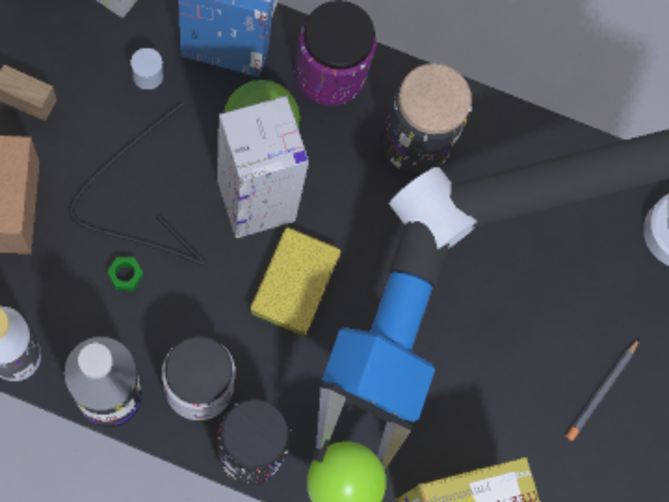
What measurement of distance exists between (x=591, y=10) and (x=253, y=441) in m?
1.323

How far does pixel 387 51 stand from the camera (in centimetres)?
156.5

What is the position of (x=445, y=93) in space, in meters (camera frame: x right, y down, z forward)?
(0.112, -0.160, 1.409)

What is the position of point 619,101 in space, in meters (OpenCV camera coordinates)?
(0.475, -0.249, 2.320)

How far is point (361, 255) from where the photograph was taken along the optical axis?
4.925 feet

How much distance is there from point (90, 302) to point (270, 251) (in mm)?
200

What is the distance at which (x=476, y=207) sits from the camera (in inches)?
52.79

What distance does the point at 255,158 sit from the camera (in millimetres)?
1300

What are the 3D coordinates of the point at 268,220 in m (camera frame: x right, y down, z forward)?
(-0.070, -0.032, 1.463)

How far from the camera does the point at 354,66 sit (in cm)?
144.3

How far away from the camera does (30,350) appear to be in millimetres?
1366

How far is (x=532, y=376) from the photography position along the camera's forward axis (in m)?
1.484

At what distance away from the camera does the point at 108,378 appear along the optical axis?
1.263 metres

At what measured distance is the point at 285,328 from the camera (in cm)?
146.4
